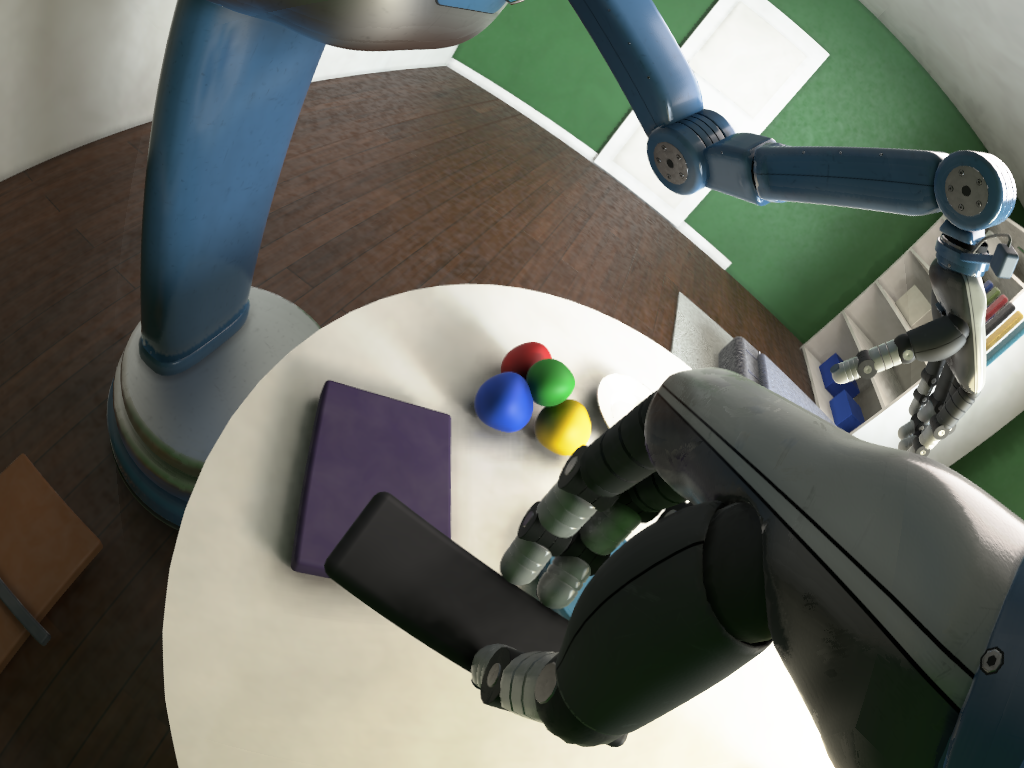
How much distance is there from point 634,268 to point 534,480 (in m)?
2.73

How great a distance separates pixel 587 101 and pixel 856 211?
255.0 cm

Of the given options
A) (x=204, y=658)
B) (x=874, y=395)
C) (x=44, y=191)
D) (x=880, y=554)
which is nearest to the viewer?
(x=880, y=554)

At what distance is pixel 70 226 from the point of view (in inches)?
47.31

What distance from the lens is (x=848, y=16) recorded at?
2.65 meters

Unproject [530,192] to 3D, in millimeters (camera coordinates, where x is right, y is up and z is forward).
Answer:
(116, 1205, 3044)

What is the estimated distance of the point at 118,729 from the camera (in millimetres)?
636

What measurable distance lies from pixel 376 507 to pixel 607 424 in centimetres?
59.7

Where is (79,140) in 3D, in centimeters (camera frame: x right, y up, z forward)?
(-175.5, 98.8, 136.0)

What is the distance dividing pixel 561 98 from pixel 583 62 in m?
0.39

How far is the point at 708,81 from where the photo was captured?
3381mm

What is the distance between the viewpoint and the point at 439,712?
0.42 meters

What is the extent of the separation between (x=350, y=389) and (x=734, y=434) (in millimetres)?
507

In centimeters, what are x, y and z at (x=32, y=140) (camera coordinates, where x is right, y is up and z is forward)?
(-178.8, 90.8, 112.9)

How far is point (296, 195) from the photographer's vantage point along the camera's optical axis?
188.7 centimetres

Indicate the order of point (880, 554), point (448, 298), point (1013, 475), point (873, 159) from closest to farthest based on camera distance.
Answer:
point (880, 554), point (873, 159), point (448, 298), point (1013, 475)

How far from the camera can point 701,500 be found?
0.396 ft

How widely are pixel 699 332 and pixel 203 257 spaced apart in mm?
2884

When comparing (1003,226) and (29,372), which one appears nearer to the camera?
(29,372)

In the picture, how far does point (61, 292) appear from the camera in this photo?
108.2 centimetres

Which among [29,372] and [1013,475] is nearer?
[29,372]

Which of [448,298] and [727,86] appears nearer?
[448,298]

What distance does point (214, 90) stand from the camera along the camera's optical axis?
1.655ft
